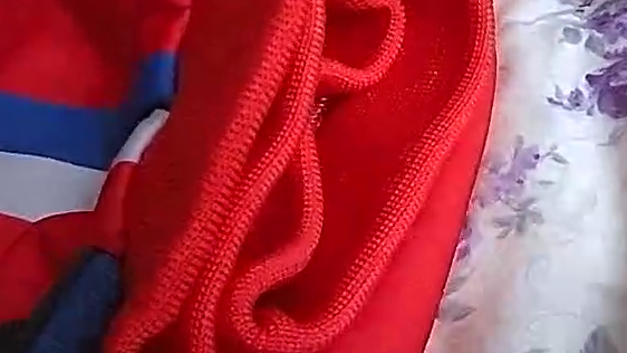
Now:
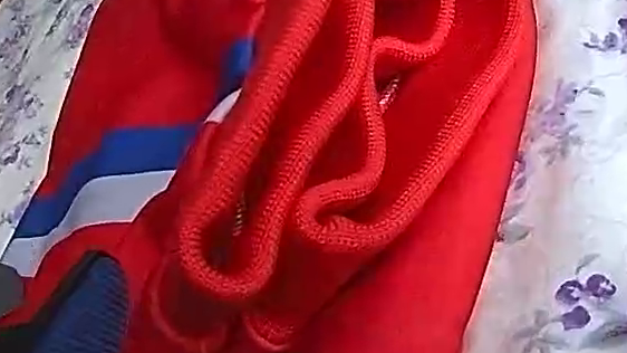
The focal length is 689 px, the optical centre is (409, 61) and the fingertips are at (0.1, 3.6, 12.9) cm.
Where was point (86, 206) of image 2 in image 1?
out of view
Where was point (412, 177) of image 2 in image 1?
[359, 256]
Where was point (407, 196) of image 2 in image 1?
[354, 283]
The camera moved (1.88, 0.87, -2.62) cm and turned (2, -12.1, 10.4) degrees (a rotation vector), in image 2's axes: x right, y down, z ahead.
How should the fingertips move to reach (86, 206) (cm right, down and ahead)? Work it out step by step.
Same point in image 1: out of view, so can't triangulate
Depth ≈ 19.5 cm
Right of the camera ≈ -10.1 cm
Down from the camera ≈ 4.5 cm
From the fingertips = (right, down, depth) - fingertips = (-10.1, 4.5, 19.5) - (0.1, 3.6, 12.9) = (-10.2, 0.9, 6.6) cm
Between the fingers? no
